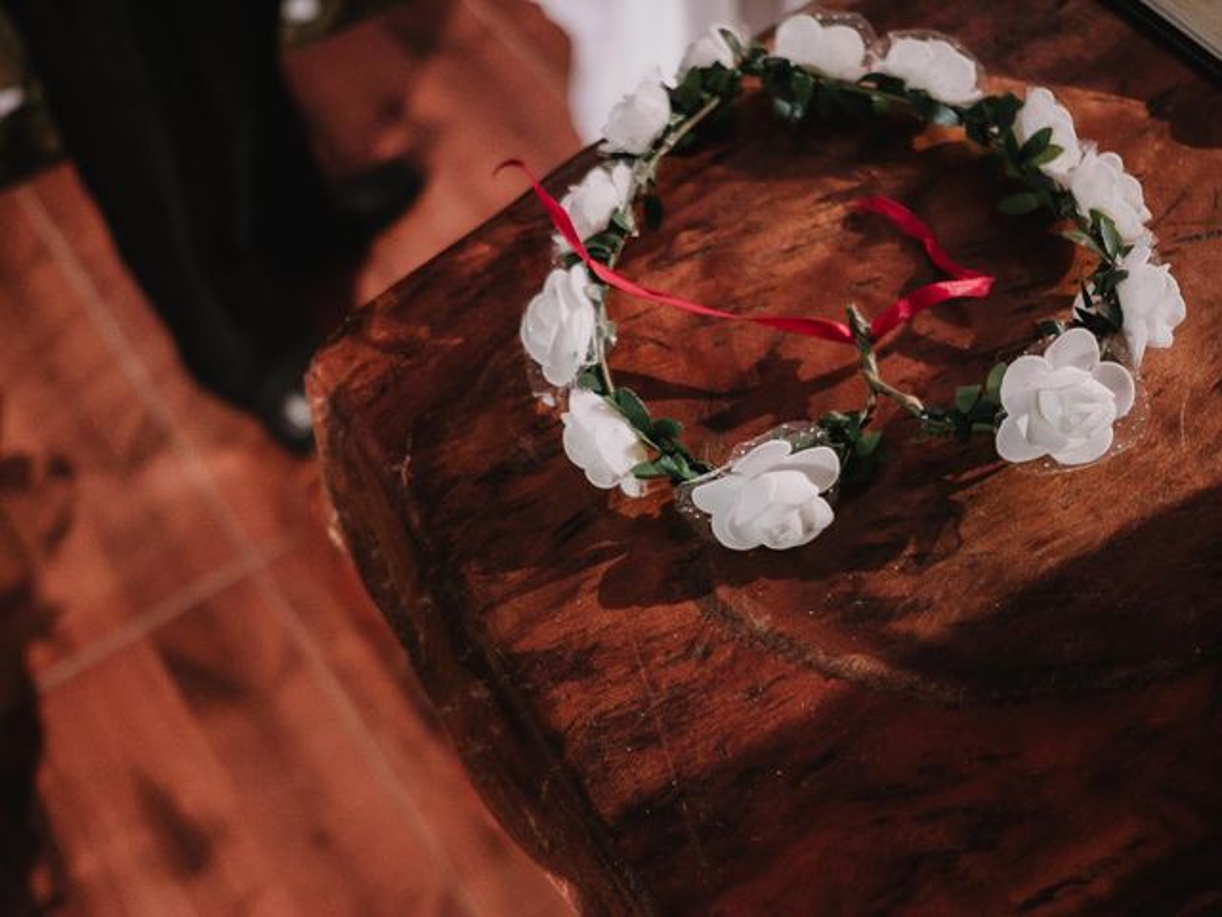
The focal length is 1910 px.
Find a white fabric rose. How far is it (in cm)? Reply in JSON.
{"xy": [1062, 402], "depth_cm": 55.3}
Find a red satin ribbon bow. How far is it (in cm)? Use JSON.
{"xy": [795, 323], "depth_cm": 59.0}
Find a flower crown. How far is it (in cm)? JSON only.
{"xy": [848, 444], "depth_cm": 57.3}
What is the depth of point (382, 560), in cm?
63.3
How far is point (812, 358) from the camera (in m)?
0.604
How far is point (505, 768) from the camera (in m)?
0.595
